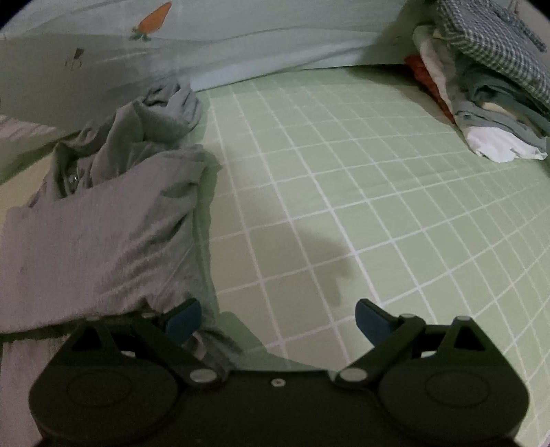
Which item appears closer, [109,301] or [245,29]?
[109,301]

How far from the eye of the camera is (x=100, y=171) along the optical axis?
0.22 meters

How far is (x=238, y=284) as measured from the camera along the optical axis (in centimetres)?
18.6

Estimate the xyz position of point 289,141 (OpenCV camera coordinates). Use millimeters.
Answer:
(9, -117, 287)

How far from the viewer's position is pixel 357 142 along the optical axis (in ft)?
0.95

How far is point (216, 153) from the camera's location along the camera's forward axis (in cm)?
27.3

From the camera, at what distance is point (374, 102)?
0.36 meters

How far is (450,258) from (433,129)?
0.24 m

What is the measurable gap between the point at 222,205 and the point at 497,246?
0.29 meters

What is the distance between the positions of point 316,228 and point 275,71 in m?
0.35

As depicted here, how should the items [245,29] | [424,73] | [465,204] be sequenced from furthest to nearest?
[424,73] > [245,29] > [465,204]

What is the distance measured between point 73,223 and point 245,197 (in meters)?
0.19

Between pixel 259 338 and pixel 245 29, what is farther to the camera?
pixel 245 29

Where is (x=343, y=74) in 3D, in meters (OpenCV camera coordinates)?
(0.126, -0.336, 0.428)

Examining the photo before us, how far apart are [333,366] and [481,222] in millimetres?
230

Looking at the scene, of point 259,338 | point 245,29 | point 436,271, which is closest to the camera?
point 259,338

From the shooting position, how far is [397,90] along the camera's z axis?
40.3cm

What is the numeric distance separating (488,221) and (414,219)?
0.11m

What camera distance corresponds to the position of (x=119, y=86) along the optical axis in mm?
291

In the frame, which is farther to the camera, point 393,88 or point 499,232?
point 393,88

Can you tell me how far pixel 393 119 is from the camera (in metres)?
0.33

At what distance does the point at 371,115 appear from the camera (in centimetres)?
33.3

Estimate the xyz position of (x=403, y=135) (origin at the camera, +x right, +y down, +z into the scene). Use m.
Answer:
(0.169, -0.146, 0.307)
